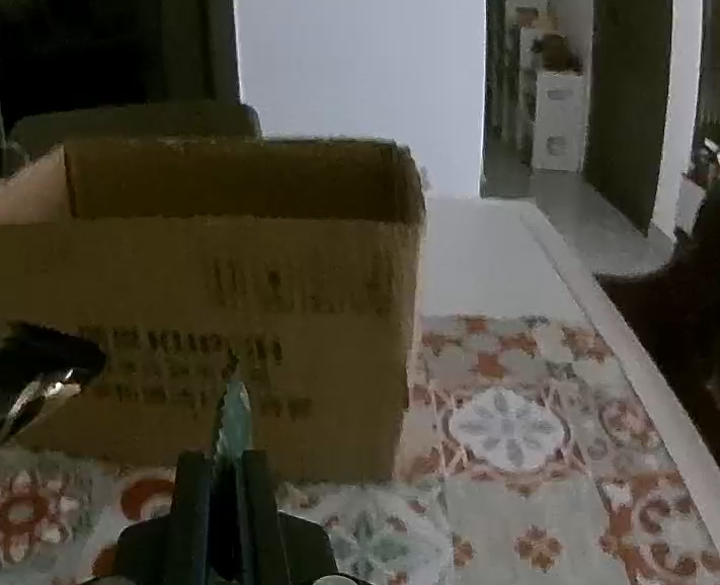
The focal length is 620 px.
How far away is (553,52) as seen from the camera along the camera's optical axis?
3472 mm

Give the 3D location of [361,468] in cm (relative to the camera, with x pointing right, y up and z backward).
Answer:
(0.3, -9.2, -32.0)

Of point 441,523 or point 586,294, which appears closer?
point 441,523

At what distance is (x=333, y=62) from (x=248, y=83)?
209mm

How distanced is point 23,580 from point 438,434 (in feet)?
0.806

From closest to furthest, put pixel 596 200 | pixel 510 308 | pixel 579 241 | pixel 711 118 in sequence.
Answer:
pixel 510 308
pixel 711 118
pixel 579 241
pixel 596 200

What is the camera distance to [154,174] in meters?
0.391

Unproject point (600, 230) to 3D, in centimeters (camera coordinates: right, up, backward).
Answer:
(113.5, 28.5, -276.9)

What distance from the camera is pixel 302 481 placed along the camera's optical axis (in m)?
0.328

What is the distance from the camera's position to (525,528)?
11.94 inches

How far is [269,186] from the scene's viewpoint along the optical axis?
39.5cm

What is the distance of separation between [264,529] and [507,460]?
28.6 centimetres

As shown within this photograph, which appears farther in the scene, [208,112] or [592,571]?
[208,112]

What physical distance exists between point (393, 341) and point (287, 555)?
196mm

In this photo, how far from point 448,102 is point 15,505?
1364 millimetres

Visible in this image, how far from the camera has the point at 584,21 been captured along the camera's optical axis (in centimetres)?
323.8

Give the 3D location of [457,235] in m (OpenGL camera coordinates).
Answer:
(0.103, 0.059, -0.650)

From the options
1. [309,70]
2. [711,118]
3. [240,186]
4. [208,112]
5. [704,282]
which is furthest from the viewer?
[711,118]

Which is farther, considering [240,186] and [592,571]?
[240,186]

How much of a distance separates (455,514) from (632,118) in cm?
301.0

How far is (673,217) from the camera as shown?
8.081 feet

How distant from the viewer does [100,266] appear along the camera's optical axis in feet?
0.878

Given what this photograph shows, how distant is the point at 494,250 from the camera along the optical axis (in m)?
0.622
